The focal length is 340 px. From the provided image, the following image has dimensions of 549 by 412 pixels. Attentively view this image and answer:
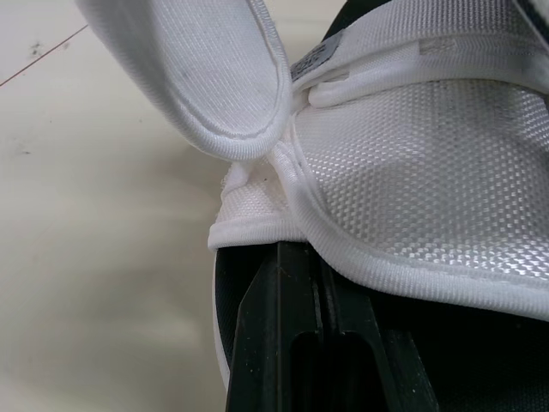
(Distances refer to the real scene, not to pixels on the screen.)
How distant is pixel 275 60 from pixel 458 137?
49 millimetres

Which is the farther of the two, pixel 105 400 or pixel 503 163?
pixel 105 400

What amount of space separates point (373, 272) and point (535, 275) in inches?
1.10

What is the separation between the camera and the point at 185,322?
11.9 centimetres

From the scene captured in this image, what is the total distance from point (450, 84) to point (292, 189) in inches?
1.74

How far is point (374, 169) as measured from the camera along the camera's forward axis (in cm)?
7.3

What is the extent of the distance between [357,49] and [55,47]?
0.230m

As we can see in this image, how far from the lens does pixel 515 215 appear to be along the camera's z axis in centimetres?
6.4

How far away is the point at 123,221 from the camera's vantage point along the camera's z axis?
14.9 centimetres

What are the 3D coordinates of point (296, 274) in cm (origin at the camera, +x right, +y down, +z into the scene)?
(0.4, 1.3, 6.5)

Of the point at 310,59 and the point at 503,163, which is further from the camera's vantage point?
the point at 310,59

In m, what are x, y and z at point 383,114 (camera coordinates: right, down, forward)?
(0.026, -0.022, 0.080)

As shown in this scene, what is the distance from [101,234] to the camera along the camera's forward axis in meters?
0.145

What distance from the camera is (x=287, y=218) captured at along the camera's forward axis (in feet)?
0.252

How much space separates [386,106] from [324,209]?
32 mm

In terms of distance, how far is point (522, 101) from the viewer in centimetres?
7.5

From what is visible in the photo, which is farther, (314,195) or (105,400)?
(105,400)

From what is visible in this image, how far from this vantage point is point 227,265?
96mm

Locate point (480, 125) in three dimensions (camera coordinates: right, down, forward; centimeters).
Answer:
(4.5, -1.8, 7.3)

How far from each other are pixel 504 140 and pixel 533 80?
16mm

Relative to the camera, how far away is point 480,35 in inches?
2.94
